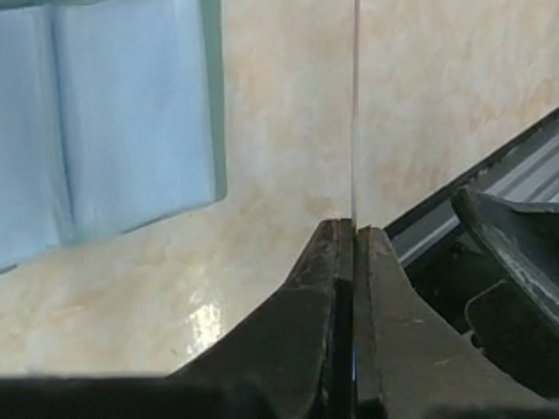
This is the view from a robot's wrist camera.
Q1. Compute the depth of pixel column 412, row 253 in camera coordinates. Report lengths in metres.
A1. 0.554

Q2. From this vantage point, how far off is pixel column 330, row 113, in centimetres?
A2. 44.4

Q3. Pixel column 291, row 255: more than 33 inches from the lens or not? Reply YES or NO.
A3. NO.

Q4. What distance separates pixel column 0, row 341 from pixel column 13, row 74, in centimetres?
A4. 10.8

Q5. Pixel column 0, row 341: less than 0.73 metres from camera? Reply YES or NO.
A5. YES.

